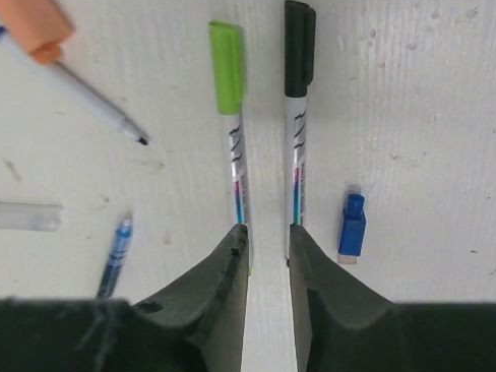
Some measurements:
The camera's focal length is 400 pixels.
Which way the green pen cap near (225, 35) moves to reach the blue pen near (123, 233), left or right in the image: left.
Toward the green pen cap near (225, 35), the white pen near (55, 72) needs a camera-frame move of 8.7 centimetres right, 1.1 centimetres up and 1.9 centimetres back.
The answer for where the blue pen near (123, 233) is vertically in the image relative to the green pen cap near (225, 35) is down.
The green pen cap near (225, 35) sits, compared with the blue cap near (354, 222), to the left in the photo.
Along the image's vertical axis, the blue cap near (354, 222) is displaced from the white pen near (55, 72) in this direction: down.
